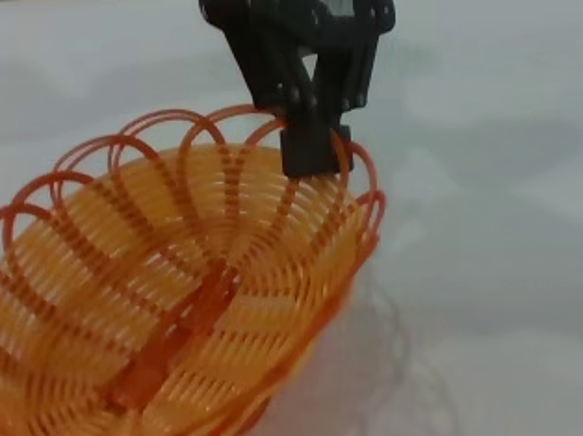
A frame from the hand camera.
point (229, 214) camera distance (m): 0.450
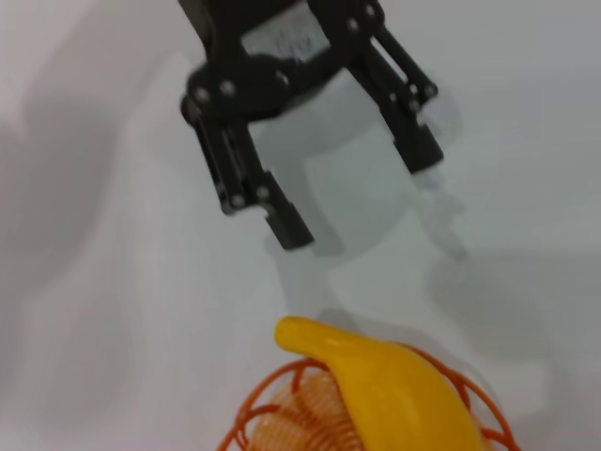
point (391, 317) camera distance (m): 0.273
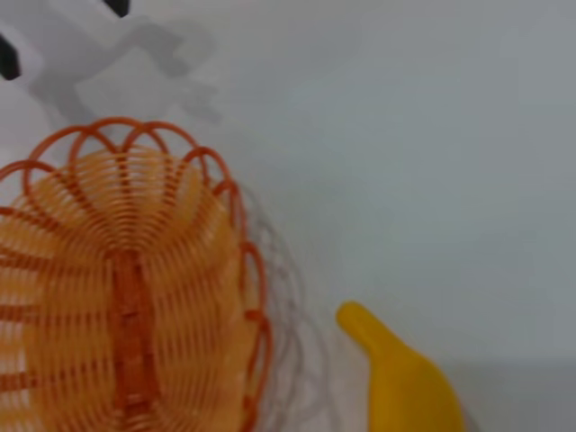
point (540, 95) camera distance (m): 0.305
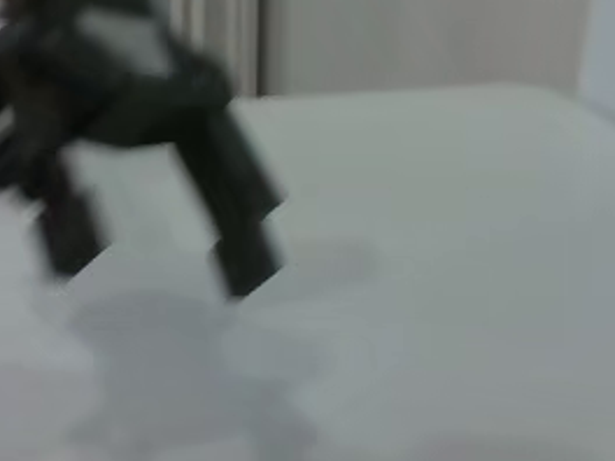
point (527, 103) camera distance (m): 0.914
